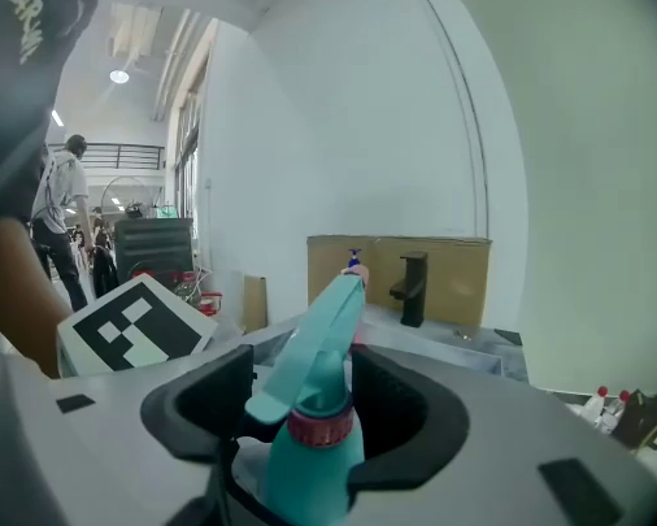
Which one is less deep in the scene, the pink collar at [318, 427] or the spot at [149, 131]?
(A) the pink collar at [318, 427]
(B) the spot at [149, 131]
A
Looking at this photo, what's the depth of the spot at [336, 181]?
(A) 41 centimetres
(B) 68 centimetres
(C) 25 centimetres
B
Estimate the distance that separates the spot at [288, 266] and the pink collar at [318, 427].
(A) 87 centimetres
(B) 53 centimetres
A
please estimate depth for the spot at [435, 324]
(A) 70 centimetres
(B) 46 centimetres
B
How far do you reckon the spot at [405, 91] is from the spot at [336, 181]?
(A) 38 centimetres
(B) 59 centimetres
A
